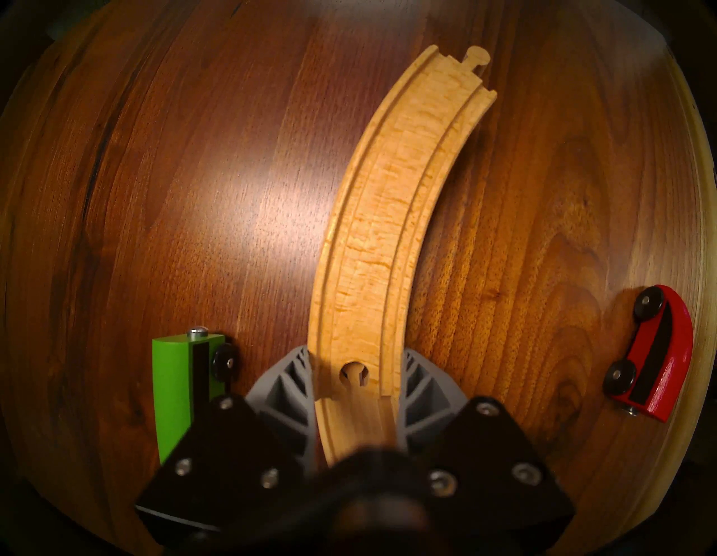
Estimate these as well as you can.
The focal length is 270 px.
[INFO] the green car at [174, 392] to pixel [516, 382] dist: 16.2 cm.
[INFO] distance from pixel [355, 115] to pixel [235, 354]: 14.8 cm.
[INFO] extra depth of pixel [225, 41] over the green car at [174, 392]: 5.4 cm.
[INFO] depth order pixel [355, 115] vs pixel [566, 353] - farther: Pixel [355, 115].
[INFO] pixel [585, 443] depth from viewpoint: 12.1 cm.
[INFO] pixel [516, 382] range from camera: 12.8 cm.
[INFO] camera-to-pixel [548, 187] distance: 13.3 cm.
